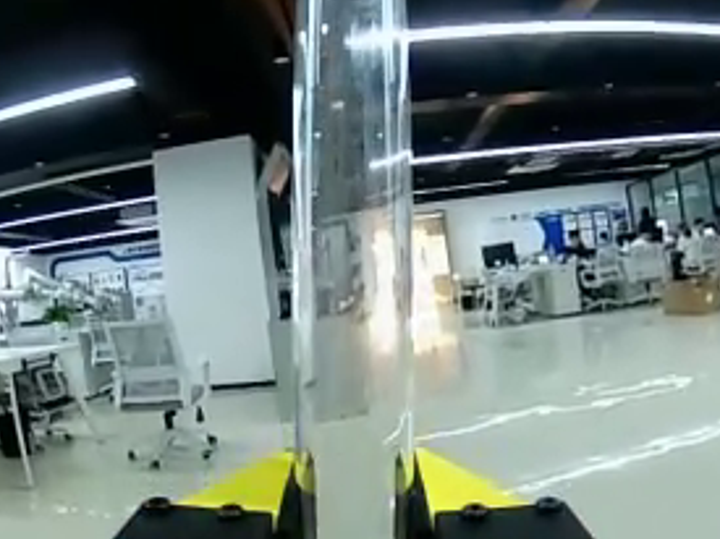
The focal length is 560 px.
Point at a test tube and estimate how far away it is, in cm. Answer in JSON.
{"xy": [354, 351], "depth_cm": 9.5}
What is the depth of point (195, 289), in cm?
487.1
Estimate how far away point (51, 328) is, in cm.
414.8
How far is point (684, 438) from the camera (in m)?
2.354
